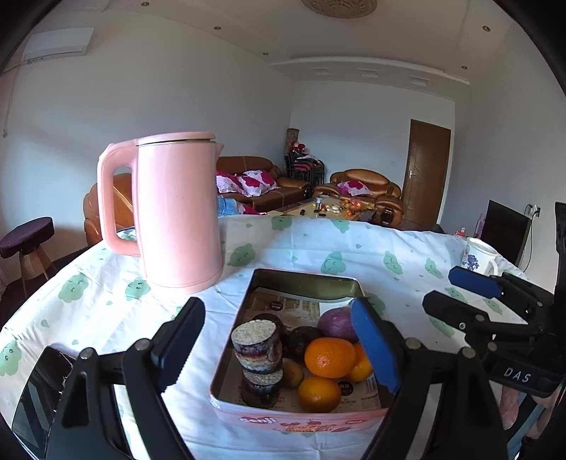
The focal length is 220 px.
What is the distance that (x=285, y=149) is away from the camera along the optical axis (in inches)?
171.15

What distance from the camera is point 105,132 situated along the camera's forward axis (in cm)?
145.1

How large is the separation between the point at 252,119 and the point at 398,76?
285.7 centimetres

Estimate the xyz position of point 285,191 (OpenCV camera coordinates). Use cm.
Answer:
(12.4, -73.3, 307.9)

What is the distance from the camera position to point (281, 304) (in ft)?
0.963

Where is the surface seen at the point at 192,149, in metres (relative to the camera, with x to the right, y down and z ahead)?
(-0.106, -0.116, 0.239)

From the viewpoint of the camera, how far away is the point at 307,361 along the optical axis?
167mm

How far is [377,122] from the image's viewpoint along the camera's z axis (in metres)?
3.452

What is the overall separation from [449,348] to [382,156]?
428.5cm

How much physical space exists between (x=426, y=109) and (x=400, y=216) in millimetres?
2399

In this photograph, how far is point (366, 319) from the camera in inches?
3.71

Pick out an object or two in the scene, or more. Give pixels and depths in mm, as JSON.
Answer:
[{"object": "pink tin", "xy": [297, 421], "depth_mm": 118}, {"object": "purple fruit", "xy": [336, 324], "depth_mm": 206}, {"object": "tablecloth", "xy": [106, 311], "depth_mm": 223}]

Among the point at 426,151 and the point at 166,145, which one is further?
the point at 426,151

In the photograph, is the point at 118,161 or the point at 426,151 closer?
the point at 118,161

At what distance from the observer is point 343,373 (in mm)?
157

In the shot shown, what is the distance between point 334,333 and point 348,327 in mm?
16

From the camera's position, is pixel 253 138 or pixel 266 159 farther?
pixel 266 159

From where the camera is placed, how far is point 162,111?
1933 mm
